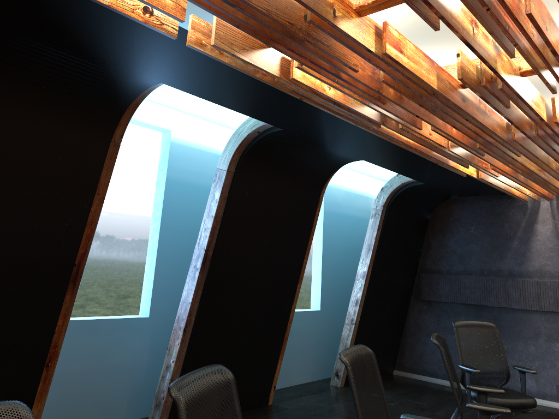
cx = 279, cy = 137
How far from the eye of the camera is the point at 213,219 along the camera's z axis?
16.6ft

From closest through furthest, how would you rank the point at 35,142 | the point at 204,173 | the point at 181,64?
the point at 181,64
the point at 35,142
the point at 204,173

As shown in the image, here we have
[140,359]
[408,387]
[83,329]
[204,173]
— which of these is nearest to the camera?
[83,329]

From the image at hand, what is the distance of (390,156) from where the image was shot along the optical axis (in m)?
5.66

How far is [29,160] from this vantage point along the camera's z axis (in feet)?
11.9

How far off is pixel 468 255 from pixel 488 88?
5648 millimetres

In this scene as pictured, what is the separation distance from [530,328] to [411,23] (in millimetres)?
5838

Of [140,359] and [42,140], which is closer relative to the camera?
[42,140]

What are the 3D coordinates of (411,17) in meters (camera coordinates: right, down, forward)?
(1.00, -0.91, 3.61)

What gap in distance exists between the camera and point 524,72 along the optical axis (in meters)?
3.32

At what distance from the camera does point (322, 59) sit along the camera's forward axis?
9.48 ft

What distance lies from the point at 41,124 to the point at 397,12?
111 inches

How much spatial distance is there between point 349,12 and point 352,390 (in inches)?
83.2

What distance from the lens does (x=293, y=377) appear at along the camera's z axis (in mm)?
7176

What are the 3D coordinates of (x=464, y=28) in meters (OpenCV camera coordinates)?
(0.99, -0.59, 2.56)

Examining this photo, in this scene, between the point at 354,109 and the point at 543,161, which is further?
the point at 543,161

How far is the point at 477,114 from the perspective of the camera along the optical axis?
3835 mm

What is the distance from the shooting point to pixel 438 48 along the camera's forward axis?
408 cm

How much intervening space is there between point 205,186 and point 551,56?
14.8ft

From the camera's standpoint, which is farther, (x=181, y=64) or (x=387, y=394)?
(x=387, y=394)

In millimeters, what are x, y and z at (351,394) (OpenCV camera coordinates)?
(1022, 3661, 6817)

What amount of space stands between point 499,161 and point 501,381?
7.88ft

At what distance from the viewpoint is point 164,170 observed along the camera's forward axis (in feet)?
19.6
